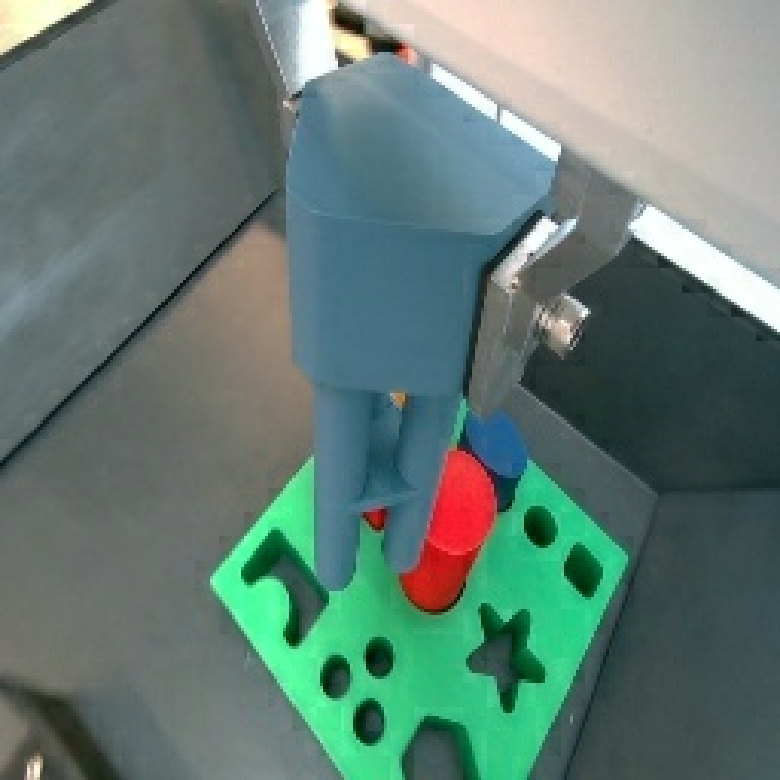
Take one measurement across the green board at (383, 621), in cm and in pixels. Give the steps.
Real size ≈ 26.4 cm
Edge pixels: (239, 621), (598, 621)
Size in the image = 598 - 239 = 359 px
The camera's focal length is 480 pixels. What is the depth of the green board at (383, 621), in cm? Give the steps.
Distance from the camera = focal length × real size / size in the image = 480 × 26.4 / 359 = 35.3 cm
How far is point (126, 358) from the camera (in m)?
0.483
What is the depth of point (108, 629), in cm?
38.1
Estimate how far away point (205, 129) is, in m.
0.533
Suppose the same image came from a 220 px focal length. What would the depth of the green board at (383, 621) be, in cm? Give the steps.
Distance from the camera = focal length × real size / size in the image = 220 × 26.4 / 359 = 16.2 cm
